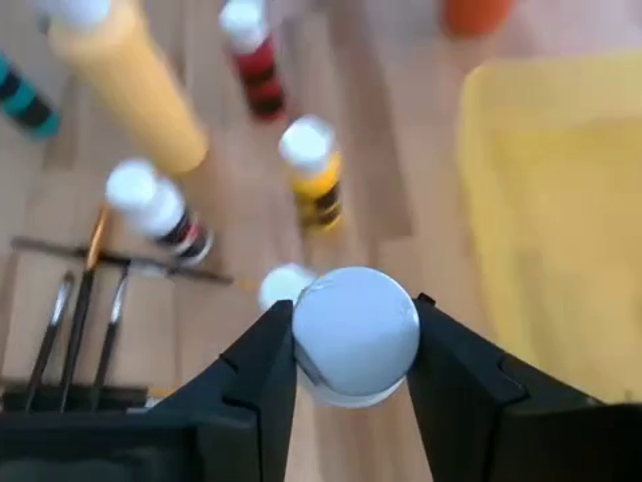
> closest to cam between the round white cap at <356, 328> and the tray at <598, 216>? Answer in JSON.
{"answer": "round white cap"}
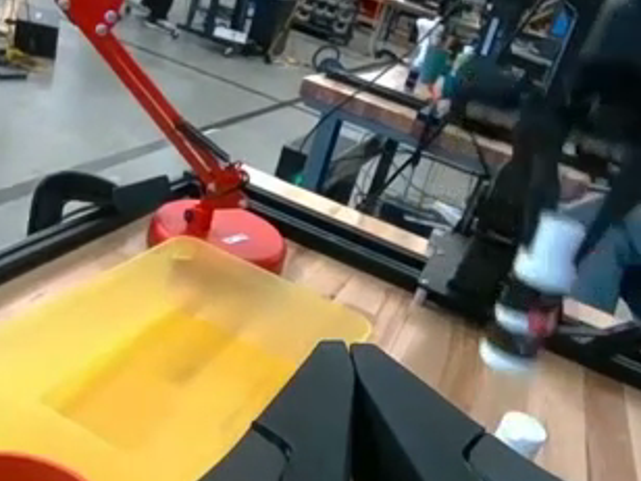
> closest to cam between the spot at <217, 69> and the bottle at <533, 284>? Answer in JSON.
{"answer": "bottle at <533, 284>"}
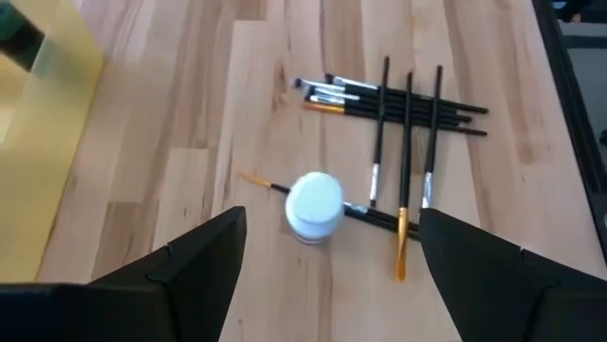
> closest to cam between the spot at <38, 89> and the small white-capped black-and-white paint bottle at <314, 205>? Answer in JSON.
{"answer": "small white-capped black-and-white paint bottle at <314, 205>"}
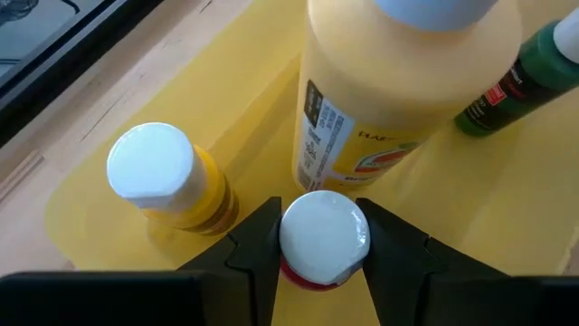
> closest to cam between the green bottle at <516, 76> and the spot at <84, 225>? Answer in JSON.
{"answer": "green bottle at <516, 76>"}
